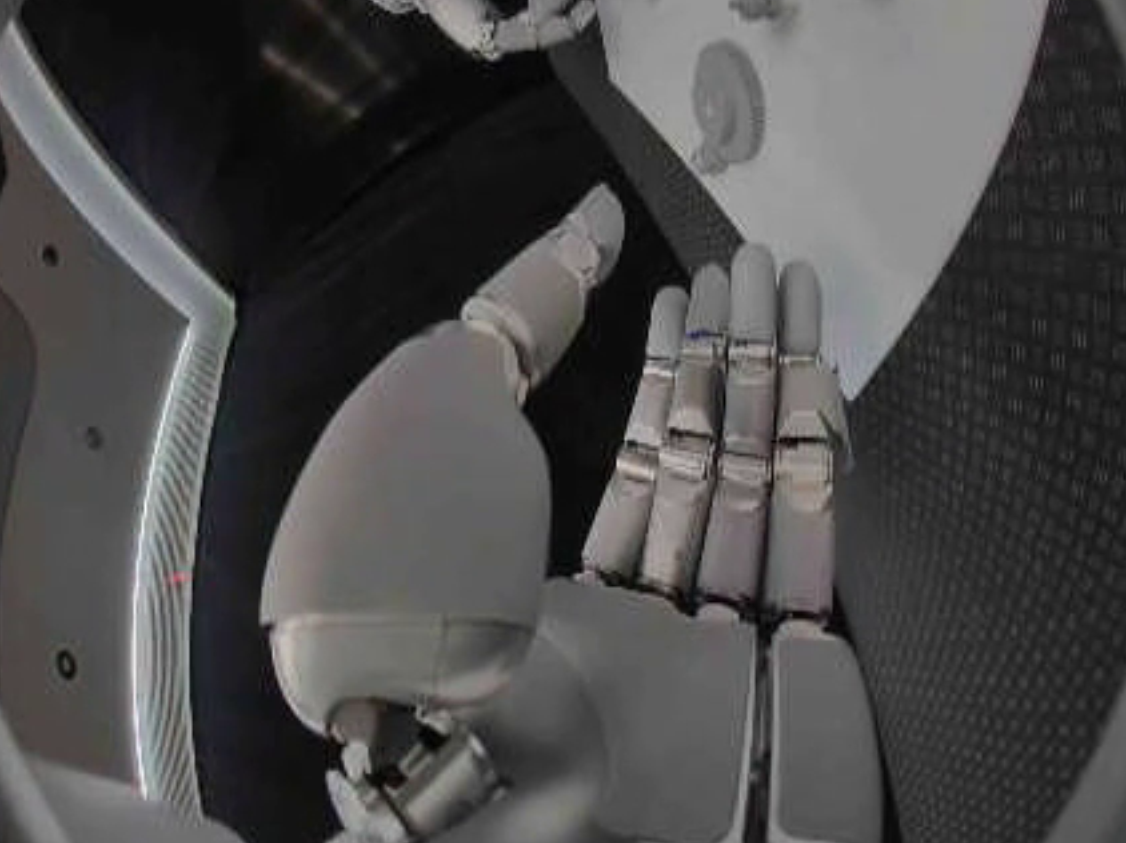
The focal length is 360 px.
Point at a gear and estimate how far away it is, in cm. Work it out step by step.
Position in the image: (727, 92)
Endpoints: (728, 41), (728, 166)
Apparent size = 166 − 41 = 125 px
Actual size ≈ 6.4 cm
Distance = focal length × actual size ÷ apparent size = 360 × 6.4 ÷ 125 = 18.4 cm
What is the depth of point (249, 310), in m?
1.340
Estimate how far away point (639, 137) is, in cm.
39.5
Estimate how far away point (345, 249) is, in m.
1.305
